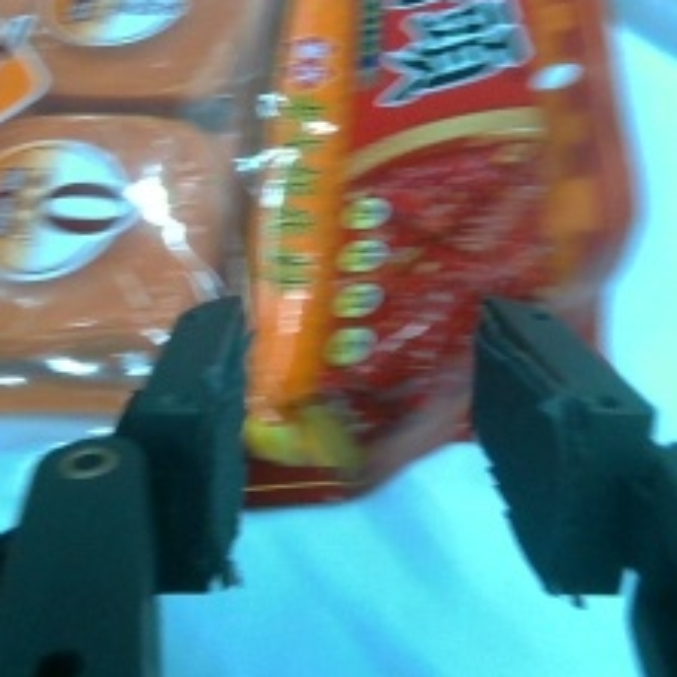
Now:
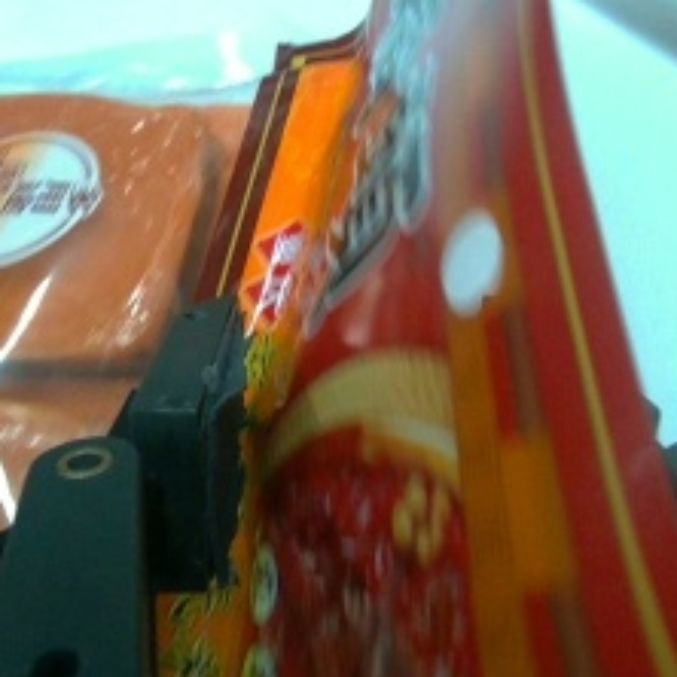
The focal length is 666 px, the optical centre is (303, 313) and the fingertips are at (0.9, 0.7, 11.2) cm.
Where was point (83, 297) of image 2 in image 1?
[193, 63]
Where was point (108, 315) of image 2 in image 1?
[209, 74]
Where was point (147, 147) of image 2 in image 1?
out of view
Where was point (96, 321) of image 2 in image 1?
[202, 77]
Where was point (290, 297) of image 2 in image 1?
[332, 78]
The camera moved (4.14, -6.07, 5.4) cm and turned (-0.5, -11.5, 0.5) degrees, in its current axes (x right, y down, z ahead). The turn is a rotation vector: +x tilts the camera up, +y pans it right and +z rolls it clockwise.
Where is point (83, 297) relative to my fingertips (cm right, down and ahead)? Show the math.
In image 1: (193, 63)
Lens distortion: small
Without the rotation = (193, 63) rotated by (0.5, 11.5, -0.5) degrees = (325, 60)
Disparity in x = 325 − 83 = 242 px
Pixels from centre = 325 − 303 = 22 px
Depth = (focal length × move right − pixels from centre × move ahead) / disparity = (666 × 4.14 − 22 × 5.4) / 242 = (2757.24 − 118.8) / 242 = 2638.44 / 242 = 10.9 cm
Right of the camera = (x − centre x) × depth / focal length = (83 − 303) × 10.9 / 666 = -3.6 cm
Down from the camera = (y − centre y) × depth / focal length = (297 − 313) × 10.9 / 666 = -0.3 cm
From the fingertips = (right, down, depth) − fingertips = (-3.6, -0.3, 10.9) − (0.9, 0.7, 11.2) = (-4.5, -1.0, -0.3) cm
Is that point where the fingertips would close? maybe
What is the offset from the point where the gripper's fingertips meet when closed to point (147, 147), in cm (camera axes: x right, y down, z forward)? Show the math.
In image 1: out of view, so can't triangulate
Estimated depth ≈ 12.5 cm
Right of the camera = (x − centre x) × depth / focal length = (147 − 303) × 12.5 / 666 = -2.9 cm
Down from the camera = (y − centre y) × depth / focal length = (147 − 313) × 12.5 / 666 = -3.1 cm
From the fingertips = (right, down, depth) − fingertips = (-2.9, -3.1, 12.5) − (0.9, 0.7, 11.2) = (-3.8, -3.8, 1.3) cm
Is that point where the fingertips would close? no
